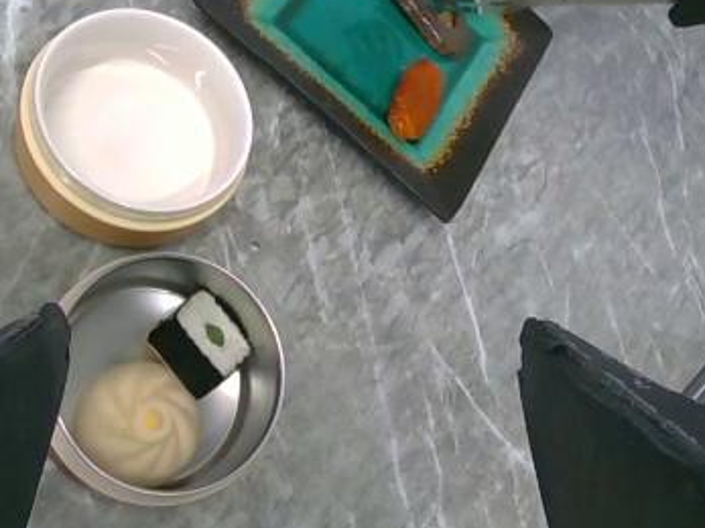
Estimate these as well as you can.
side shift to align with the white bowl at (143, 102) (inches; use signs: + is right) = -3.7
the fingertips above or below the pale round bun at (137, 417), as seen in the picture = above
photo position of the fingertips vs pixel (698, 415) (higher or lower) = higher
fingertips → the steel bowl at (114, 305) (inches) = 10.3
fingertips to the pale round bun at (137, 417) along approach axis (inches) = 3.2
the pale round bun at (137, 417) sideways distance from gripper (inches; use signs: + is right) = -3.1
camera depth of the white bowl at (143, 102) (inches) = 17.0
